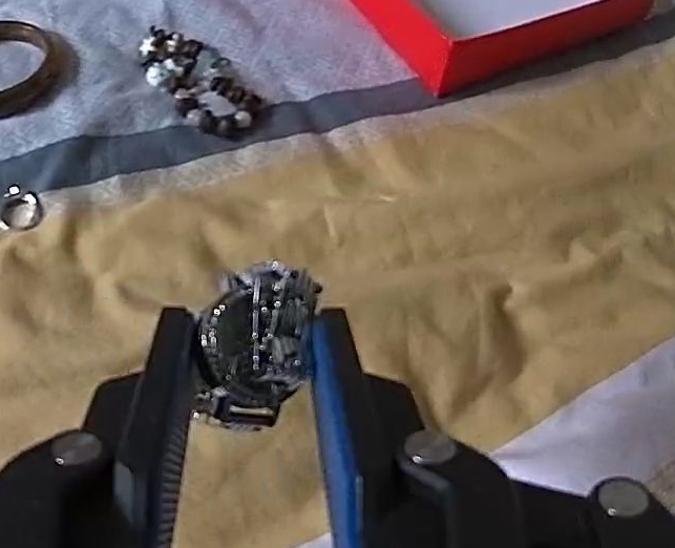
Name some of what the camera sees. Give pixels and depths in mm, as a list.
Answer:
- metal watch [259, 341]: 117 mm

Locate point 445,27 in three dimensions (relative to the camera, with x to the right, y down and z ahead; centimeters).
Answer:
(6.7, -14.3, 36.0)

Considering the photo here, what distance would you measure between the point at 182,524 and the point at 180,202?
0.135m

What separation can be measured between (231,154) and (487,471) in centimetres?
23.2

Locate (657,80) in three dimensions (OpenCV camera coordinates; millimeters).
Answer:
(214, -116, 373)

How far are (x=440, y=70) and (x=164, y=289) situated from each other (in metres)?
0.175

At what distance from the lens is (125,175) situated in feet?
0.887

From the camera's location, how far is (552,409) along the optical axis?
0.253 m

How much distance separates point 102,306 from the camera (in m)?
0.236

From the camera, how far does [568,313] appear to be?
277 millimetres

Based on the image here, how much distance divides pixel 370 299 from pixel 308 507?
0.285 ft

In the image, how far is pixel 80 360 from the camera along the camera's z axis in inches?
8.74

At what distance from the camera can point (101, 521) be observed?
74 mm

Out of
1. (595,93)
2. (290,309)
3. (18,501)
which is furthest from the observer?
(595,93)

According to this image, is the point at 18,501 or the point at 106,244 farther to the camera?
the point at 106,244

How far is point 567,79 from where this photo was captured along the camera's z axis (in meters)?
0.354

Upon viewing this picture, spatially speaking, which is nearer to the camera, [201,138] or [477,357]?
[477,357]

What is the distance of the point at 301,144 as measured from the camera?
0.976 feet
